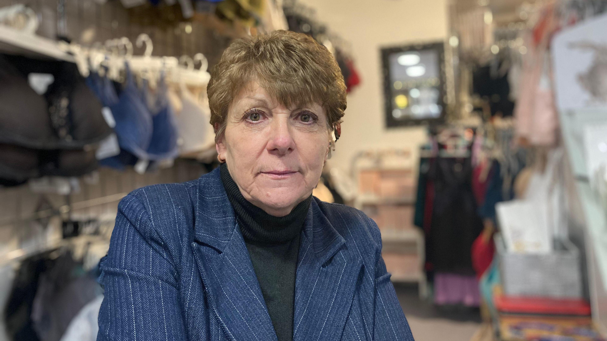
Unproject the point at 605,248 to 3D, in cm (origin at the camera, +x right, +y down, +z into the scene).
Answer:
(101, 26, 149)

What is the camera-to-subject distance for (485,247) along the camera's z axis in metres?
3.54

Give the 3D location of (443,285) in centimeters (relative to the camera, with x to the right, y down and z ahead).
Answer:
(129, 106, 414)

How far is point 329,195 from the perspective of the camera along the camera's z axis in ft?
10.3

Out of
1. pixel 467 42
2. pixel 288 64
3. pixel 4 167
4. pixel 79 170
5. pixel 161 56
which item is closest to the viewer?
pixel 288 64

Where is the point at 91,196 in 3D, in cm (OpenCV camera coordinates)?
(-111, 14, 234)

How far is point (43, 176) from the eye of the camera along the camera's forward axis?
1.66m

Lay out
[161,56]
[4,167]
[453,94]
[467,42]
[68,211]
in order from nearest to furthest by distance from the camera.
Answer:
[4,167] → [68,211] → [161,56] → [467,42] → [453,94]

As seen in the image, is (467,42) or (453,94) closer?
(467,42)

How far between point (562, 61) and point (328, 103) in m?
1.43

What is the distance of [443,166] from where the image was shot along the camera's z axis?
4.03 meters

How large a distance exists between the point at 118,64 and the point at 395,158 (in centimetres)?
341

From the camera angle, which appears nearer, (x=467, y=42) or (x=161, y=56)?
(x=161, y=56)

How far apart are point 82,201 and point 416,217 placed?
2.92 metres

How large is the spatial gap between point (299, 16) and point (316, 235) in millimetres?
3032

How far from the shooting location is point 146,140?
2010mm

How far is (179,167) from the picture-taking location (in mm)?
3174

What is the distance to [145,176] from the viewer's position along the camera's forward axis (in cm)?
285

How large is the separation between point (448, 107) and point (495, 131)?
0.99 m

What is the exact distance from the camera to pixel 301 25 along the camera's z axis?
3.66m

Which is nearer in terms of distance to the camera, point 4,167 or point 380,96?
point 4,167

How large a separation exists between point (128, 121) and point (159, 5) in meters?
0.81

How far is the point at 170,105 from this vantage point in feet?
7.07
